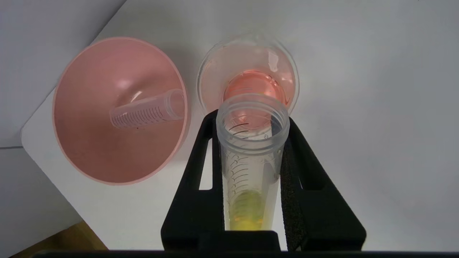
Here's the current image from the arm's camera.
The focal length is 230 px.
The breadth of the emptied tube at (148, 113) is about 1.2 in.
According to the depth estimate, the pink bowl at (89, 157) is 10.1 in from the camera.
